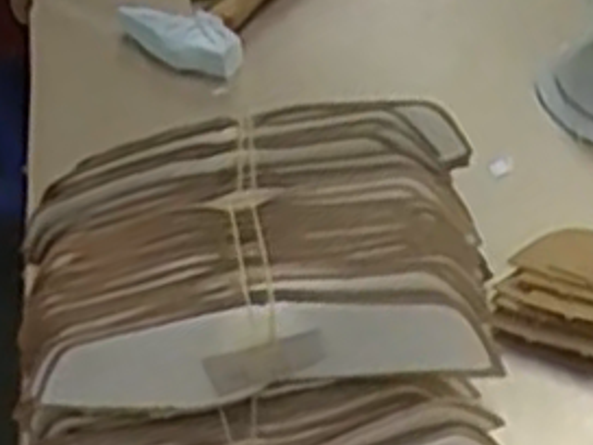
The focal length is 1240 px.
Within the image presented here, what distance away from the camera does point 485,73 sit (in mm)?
776

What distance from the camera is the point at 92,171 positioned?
560 mm

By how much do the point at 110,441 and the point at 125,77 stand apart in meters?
0.354

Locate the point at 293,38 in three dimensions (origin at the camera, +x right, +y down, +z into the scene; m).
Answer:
(-0.002, -0.122, 0.817)

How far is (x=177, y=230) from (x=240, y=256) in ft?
0.124

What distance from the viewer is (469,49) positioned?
0.801 metres

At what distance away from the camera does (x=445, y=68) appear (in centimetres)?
78.8

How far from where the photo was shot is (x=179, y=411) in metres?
0.519

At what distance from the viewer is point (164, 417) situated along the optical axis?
0.522 m

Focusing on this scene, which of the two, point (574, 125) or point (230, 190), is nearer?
point (230, 190)

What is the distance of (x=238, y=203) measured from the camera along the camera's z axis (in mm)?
538

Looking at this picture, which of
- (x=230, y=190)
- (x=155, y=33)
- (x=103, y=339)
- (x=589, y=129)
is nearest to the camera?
(x=103, y=339)

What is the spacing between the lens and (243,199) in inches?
21.25

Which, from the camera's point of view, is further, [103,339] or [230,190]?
[230,190]

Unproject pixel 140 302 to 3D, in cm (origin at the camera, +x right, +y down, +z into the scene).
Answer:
(-6.2, 3.2, 49.5)

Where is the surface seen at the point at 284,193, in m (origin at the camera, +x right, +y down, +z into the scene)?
(-0.005, -0.013, 0.541)

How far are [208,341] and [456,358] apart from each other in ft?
0.345

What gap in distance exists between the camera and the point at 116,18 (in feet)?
2.691

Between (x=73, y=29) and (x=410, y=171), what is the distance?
15.37 inches

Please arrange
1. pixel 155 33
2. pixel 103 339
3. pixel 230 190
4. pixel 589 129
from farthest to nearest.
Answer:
pixel 155 33 > pixel 589 129 > pixel 230 190 > pixel 103 339

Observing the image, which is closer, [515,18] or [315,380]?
[315,380]

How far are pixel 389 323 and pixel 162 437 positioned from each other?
107mm

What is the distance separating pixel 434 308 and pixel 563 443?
0.362 ft
